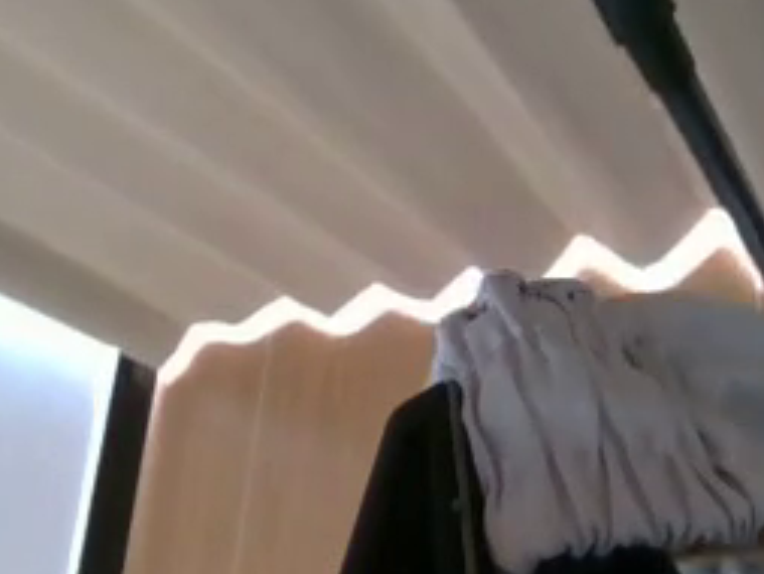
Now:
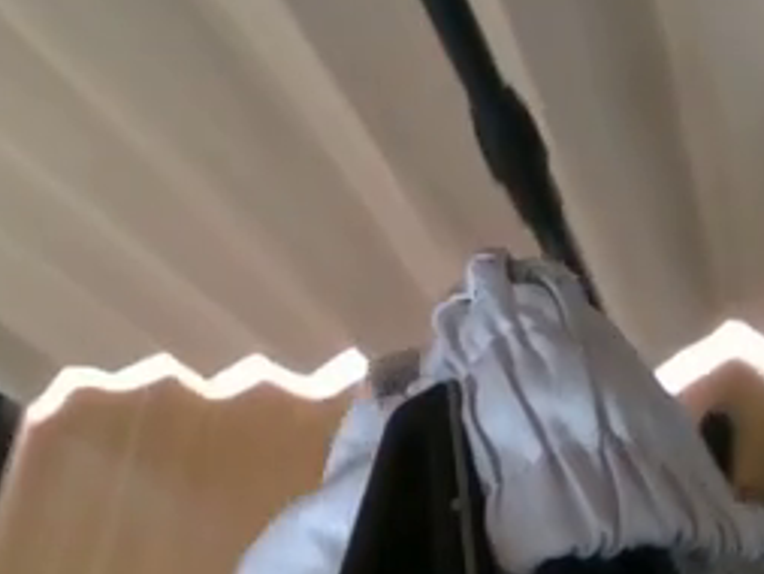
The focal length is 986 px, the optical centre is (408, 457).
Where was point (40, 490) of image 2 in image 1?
[180, 448]
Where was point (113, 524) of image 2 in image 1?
[253, 473]
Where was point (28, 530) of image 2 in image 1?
[174, 487]
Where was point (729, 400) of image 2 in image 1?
out of view
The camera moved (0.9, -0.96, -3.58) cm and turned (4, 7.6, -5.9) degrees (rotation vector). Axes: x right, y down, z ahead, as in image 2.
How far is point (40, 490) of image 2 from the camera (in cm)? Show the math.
Same point in image 1: (180, 448)
Lens distortion: small
Corrected for the turn = (180, 448) rotated by (-4, -7.6, 5.9) degrees = (36, 487)
Disparity in x = 36 - 40 = -4 px, too small to triangulate
Depth: about 171.6 cm
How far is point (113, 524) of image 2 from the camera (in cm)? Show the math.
Same point in image 1: (253, 473)
Lens distortion: small
Corrected for the turn = (253, 473) rotated by (-4, -7.6, 5.9) degrees = (110, 520)
Disparity in y = 520 - 524 = -4 px, too small to triangulate
Depth: about 161.8 cm
